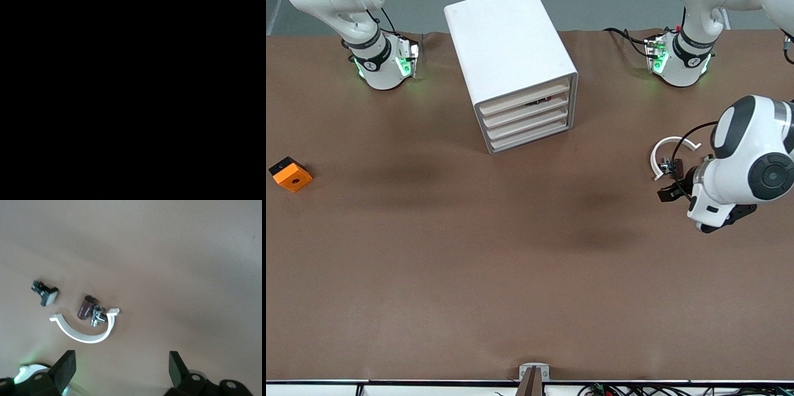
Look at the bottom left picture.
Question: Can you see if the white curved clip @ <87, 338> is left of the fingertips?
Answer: Yes

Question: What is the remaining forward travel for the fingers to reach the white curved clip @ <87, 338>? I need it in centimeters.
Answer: 27.8 cm

